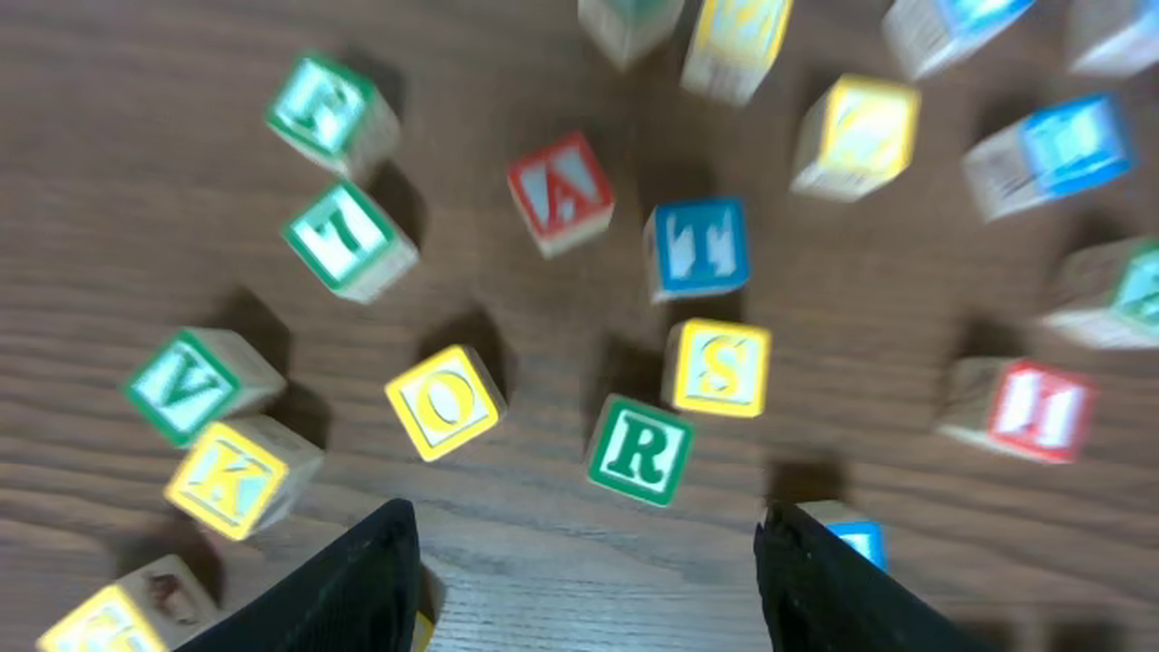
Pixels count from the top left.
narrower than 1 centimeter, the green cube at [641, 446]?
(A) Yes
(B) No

B

